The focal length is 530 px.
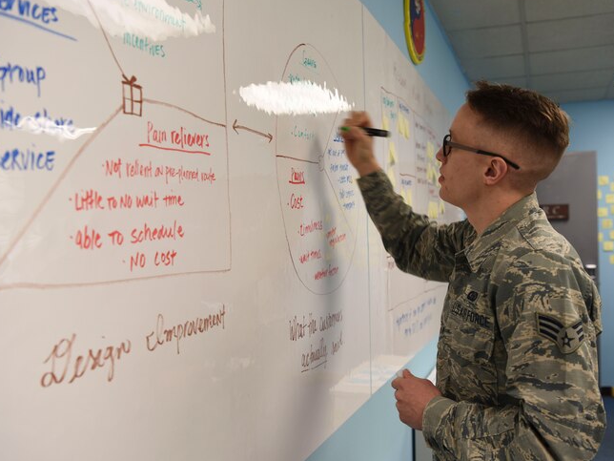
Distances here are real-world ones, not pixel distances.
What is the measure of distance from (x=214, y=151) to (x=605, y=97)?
213 inches

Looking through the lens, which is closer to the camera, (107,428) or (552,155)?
(107,428)

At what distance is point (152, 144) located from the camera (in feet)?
2.34

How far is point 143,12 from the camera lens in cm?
70

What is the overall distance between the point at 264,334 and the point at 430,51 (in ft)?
7.76

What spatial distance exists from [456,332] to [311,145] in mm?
527

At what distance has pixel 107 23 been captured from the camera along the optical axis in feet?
2.11

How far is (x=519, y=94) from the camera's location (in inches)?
47.0

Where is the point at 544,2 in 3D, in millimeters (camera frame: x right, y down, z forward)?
(1266, -1215, 2907)

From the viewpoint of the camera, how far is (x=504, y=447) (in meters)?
0.98

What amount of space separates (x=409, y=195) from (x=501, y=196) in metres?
0.93

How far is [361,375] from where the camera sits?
5.09 ft

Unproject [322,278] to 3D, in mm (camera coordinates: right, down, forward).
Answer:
(38, 117, 1293)

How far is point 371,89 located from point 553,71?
10.4ft

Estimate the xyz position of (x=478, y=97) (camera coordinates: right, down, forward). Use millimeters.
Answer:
(394, -305, 1246)

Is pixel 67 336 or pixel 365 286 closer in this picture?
pixel 67 336

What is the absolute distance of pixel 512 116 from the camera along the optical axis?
3.89ft

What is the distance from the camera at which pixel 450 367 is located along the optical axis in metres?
1.18

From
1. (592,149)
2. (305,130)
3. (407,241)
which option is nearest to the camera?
(305,130)

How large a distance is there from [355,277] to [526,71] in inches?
134

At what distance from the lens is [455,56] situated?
3823mm

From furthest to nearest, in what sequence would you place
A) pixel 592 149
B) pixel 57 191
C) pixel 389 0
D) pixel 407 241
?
pixel 592 149 > pixel 389 0 > pixel 407 241 > pixel 57 191

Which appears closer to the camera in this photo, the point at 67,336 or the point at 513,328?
the point at 67,336
